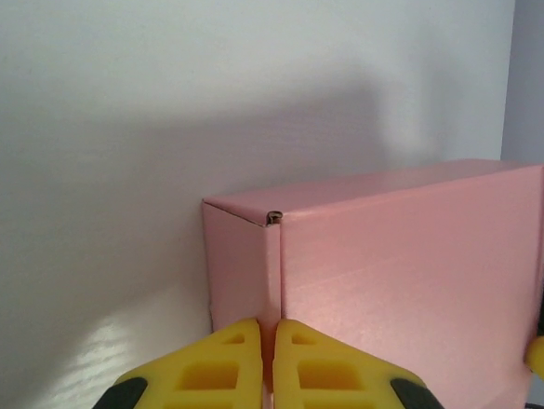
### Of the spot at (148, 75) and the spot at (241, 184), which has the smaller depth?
It looks like the spot at (148, 75) is nearer.

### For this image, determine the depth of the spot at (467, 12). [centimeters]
36.4 cm.

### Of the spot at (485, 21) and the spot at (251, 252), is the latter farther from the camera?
Nope.

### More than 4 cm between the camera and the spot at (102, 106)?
Yep.

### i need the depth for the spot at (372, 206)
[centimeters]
The depth is 10.6 cm.

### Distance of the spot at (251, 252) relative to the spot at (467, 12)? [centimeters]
They're about 39.4 cm apart.

